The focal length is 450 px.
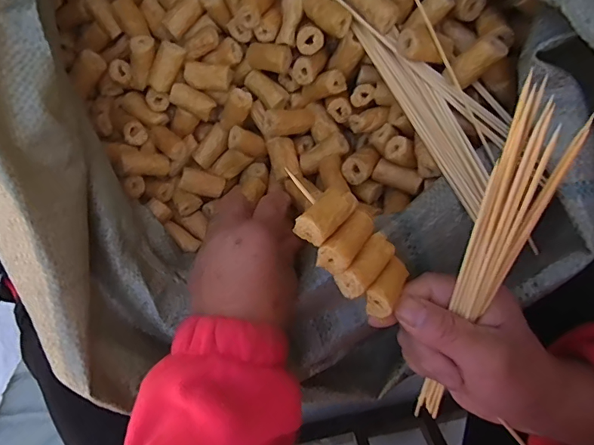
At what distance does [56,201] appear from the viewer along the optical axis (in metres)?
0.275

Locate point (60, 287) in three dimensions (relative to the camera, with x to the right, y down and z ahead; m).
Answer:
(-0.144, 0.039, 0.271)

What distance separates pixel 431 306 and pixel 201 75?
0.263 m

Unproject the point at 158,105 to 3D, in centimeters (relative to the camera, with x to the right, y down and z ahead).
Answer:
(-12.4, -10.5, 39.6)

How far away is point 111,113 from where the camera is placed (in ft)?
1.367

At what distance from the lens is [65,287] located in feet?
0.895

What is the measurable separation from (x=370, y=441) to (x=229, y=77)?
1.959 feet

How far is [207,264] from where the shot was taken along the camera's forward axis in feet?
0.986

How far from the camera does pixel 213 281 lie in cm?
29.0

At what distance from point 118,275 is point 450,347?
23.0 cm

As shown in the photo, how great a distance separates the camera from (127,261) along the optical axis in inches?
12.97

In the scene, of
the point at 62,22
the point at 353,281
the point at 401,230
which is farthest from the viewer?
the point at 62,22

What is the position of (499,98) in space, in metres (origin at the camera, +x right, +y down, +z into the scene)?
(0.151, -0.093, 0.338)

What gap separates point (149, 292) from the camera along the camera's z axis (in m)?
0.332

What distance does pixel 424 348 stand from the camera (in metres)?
0.271

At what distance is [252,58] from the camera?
1.232ft

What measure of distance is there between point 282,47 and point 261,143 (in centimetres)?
8.2

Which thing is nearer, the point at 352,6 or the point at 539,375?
the point at 539,375

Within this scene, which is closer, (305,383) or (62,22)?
(305,383)

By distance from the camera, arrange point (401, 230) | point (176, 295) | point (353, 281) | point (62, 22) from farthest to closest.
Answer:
1. point (62, 22)
2. point (176, 295)
3. point (401, 230)
4. point (353, 281)

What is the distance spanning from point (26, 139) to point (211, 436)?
20.5 cm

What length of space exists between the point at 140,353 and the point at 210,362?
11.8 cm

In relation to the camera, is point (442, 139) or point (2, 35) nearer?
point (2, 35)
